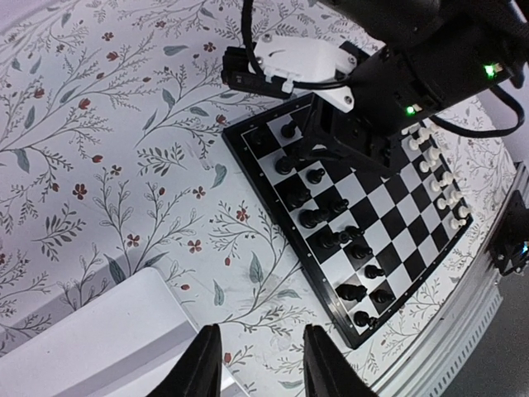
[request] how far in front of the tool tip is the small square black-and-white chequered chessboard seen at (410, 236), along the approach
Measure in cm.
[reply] 20.3
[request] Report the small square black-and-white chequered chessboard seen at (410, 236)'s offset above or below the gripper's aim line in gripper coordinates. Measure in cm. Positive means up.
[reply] -9.6
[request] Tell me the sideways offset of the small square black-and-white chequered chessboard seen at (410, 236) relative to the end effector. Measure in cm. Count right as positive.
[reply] 18.4
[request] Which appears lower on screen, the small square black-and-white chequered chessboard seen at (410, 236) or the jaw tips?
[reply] The jaw tips.
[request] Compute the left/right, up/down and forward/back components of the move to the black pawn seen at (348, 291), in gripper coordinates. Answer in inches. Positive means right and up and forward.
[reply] (3.5, -4.8, 5.6)
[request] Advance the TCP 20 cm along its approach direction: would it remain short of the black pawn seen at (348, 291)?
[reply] No.
